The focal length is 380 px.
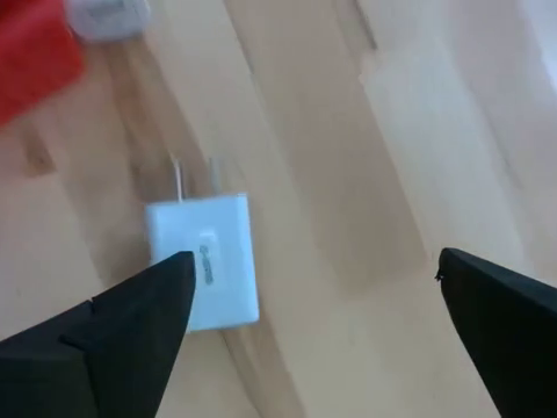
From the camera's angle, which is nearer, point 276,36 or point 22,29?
point 22,29

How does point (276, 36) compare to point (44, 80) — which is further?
point (276, 36)

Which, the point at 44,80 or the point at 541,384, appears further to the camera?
the point at 44,80

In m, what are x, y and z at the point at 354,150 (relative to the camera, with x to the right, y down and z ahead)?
(0.034, -0.026, 0.170)

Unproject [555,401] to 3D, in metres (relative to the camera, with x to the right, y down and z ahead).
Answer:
(0.051, 0.035, 0.067)

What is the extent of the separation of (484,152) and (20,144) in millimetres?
204

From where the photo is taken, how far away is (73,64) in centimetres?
14.4

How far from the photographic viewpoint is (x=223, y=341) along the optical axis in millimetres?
163

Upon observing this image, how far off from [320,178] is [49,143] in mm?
115

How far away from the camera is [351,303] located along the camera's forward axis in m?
0.168

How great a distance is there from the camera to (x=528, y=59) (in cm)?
17.8

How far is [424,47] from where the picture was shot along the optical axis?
174 mm

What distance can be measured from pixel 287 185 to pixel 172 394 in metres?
0.101

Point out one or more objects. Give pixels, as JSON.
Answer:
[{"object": "small white plug", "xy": [203, 275]}]

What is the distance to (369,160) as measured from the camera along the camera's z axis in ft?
0.559

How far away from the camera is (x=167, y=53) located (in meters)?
0.164

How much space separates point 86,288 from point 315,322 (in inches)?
3.83

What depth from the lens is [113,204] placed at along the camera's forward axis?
0.526ft
